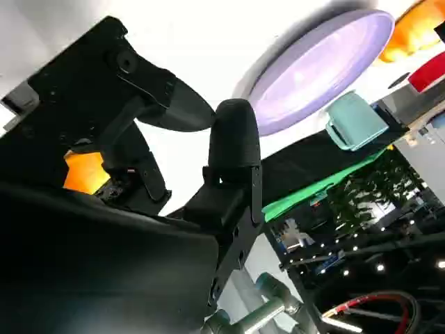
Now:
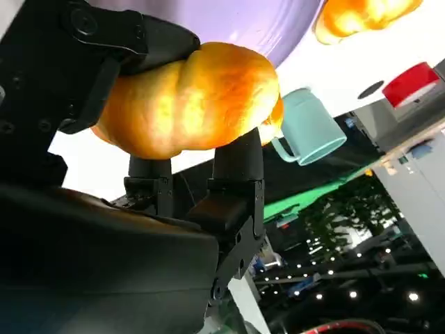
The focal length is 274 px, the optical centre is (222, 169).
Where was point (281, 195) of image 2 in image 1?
[320, 176]
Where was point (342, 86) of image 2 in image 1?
[377, 83]
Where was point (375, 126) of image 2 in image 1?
[395, 104]
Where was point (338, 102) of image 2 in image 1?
[371, 91]
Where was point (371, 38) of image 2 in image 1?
hidden
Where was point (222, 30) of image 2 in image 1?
[315, 71]
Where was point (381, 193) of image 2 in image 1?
[402, 165]
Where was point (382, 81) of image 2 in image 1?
[408, 73]
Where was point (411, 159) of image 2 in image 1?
[432, 129]
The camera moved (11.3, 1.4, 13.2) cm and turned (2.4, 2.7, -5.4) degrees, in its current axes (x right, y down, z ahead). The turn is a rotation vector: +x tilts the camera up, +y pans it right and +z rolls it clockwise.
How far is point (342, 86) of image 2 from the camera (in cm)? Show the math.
In image 1: (377, 83)
Lens distortion: small
Corrected for the turn = (377, 83) rotated by (-2.4, -2.7, 5.4) degrees = (365, 111)
Disparity in y = 111 − 86 = 25 px
Pixels from centre = 111 − 169 = -58 px
Depth = (focal length × move down − pixels from centre × move ahead) ÷ disparity = (274 × 1.4 − (-58) × 13.2) ÷ 25 = (383.6 − (-765.6)) ÷ 25 = 1149.2 ÷ 25 = 46.0 cm
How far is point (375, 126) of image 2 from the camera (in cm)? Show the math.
In image 1: (395, 104)
Lens distortion: small
Corrected for the turn = (395, 104) rotated by (-2.4, -2.7, 5.4) degrees = (381, 133)
Disparity in y = 133 − 126 = 7 px, too small to triangulate
Depth by eye ≈ 182.5 cm
